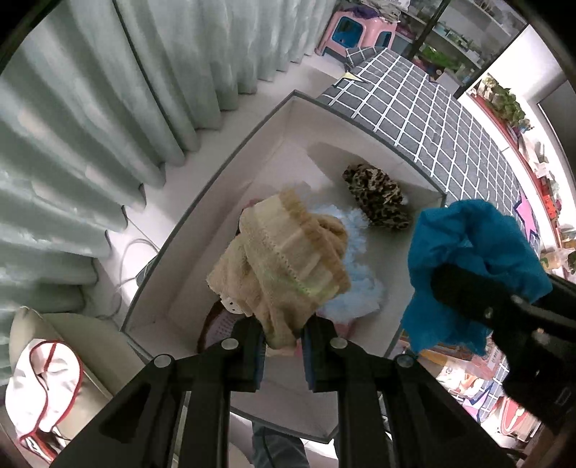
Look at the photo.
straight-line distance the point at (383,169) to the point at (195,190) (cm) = 75.1
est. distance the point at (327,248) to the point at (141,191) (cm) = 93.5
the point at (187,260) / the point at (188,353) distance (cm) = 9.1
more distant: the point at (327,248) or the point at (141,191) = point at (141,191)
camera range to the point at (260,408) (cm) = 15.0
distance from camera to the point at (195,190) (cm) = 80.4
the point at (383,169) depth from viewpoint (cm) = 22.0
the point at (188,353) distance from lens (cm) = 18.0
